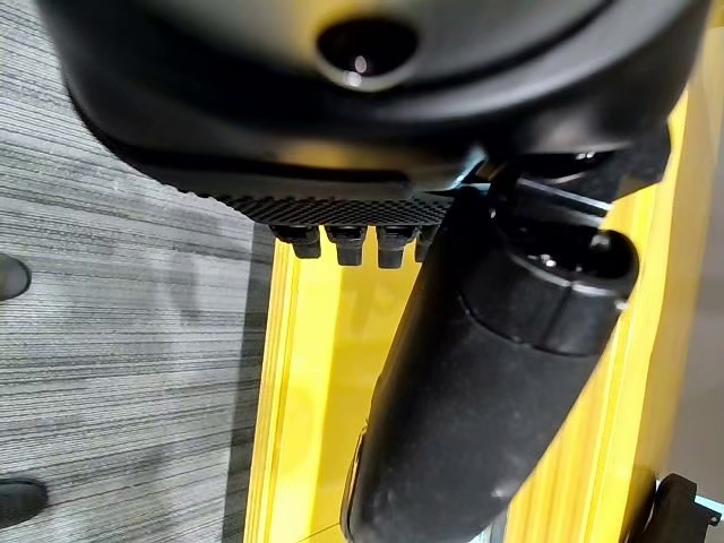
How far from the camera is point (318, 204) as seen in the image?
8.5cm

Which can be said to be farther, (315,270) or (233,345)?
(233,345)

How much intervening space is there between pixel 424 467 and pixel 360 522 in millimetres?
26

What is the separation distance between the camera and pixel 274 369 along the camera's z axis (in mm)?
484

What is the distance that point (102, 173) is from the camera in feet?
1.617

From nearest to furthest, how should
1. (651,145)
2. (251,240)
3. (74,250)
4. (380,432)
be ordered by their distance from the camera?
(651,145) < (380,432) < (74,250) < (251,240)

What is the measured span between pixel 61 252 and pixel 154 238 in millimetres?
114

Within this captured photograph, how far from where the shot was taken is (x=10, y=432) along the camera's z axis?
1.503ft

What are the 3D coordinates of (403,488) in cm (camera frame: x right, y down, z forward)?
(0.5, 4.4, 7.6)

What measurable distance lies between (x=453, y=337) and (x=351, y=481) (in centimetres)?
5.6

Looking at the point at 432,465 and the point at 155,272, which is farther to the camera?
the point at 155,272

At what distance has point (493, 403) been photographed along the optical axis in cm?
6.4

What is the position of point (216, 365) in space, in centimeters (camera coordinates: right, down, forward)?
(-30.1, 14.4, 63.8)

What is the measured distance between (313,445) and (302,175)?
563 mm

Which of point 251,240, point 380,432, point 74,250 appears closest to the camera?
point 380,432

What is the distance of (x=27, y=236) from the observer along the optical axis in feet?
1.478

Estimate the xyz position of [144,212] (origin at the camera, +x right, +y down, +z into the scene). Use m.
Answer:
(-0.363, -0.119, 0.531)

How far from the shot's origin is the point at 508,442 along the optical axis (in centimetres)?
6.6

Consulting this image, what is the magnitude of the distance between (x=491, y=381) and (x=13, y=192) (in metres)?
0.636

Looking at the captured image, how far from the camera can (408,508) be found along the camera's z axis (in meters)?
0.077

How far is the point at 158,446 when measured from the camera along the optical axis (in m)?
0.587

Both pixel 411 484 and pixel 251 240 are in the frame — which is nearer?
pixel 411 484
